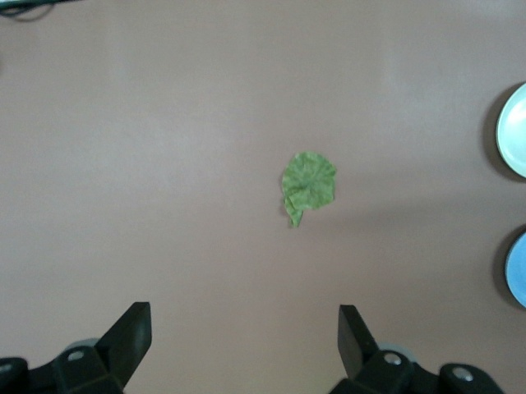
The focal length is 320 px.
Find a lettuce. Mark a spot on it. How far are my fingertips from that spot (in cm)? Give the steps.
Where the fingertips would meet: at (245, 320), depth ≈ 16.4 cm
Lettuce: at (308, 185), depth ≈ 62.3 cm
Ahead = object depth − fingertip depth = 62.3 − 16.4 = 45.9 cm
Right of the fingertips ≈ 9.4 cm
Down from the fingertips ≈ -9.1 cm
Total distance = √(ahead² + right² + down²) = √(45.9² + 9.4² + (-9.1)²) = 47.7 cm
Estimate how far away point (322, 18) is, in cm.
59.6
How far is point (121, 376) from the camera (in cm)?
12.1
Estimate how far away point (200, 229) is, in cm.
63.9
